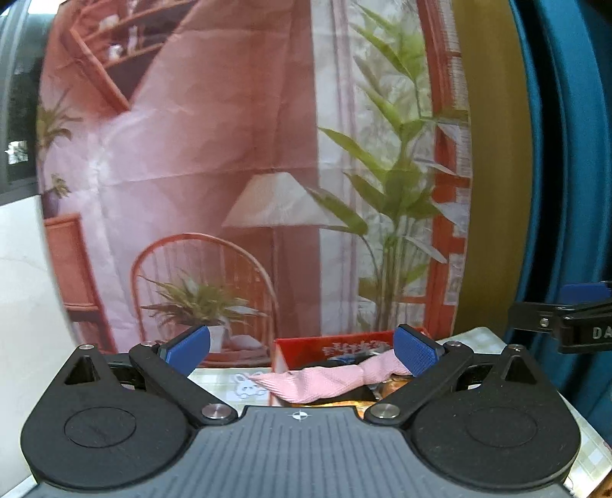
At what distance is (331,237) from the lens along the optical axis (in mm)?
631

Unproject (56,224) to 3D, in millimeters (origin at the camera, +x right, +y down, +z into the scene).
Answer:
(-733, -91, 621)

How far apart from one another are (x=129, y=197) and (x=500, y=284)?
1.022 m

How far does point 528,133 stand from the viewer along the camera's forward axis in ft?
1.814

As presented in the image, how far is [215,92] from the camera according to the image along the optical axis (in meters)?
0.548

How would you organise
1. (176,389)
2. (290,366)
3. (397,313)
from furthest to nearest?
(397,313), (290,366), (176,389)

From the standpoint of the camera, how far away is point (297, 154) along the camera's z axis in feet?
1.918

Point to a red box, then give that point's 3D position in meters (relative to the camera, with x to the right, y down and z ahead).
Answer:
[337, 343], at (0.068, 0.164, 0.514)

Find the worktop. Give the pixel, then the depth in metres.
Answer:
[222,377], 0.573 metres

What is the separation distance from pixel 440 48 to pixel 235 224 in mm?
670

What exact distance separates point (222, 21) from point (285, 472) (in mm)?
769

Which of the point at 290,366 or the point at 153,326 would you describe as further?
the point at 153,326

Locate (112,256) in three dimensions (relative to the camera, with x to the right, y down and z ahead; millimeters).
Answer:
(-505, 5, 650)

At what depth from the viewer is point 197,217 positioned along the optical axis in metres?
0.622

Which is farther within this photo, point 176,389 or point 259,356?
point 259,356

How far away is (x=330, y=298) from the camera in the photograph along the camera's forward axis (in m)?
0.672

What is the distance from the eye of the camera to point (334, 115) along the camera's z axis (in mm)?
564

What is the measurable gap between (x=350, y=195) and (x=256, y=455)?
0.596m

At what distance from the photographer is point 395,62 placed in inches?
20.80
